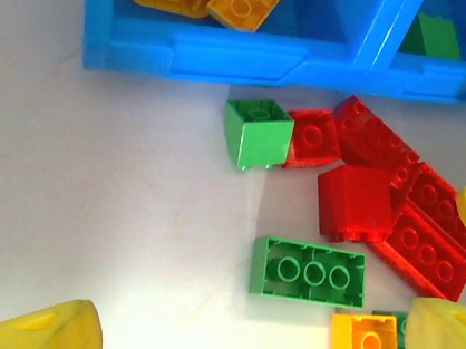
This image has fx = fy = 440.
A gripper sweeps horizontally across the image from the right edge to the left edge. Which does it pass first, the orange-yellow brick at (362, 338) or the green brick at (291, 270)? the orange-yellow brick
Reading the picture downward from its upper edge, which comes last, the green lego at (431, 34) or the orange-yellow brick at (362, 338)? the orange-yellow brick
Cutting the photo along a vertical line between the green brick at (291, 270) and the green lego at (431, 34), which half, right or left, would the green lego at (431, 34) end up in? right
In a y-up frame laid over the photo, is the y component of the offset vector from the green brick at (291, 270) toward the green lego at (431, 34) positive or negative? positive
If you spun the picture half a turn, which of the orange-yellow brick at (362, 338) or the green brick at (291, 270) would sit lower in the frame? the green brick
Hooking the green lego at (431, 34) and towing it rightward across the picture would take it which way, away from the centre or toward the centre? away from the centre
